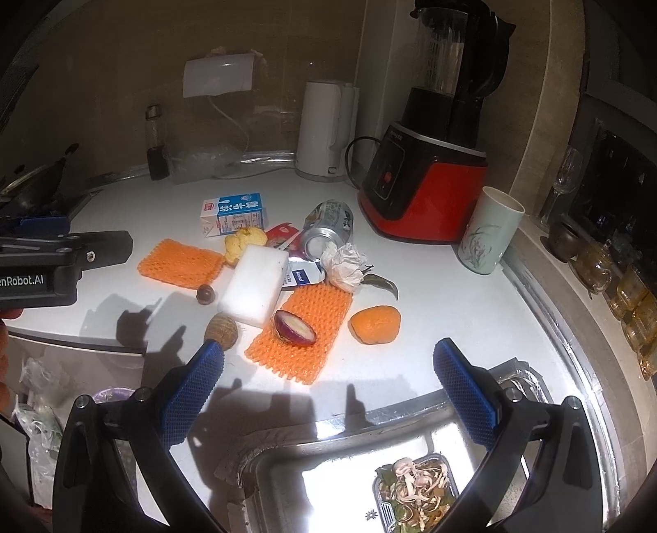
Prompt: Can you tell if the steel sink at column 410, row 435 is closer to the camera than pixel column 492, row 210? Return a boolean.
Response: True

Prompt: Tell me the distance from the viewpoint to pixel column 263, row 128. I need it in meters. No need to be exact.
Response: About 0.62m

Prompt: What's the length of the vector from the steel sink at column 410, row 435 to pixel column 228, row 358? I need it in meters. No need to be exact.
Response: About 0.21m

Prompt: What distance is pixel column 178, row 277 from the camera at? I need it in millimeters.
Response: About 305mm

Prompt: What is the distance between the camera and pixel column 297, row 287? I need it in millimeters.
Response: About 318mm

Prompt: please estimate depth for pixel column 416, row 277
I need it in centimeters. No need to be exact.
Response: About 38cm

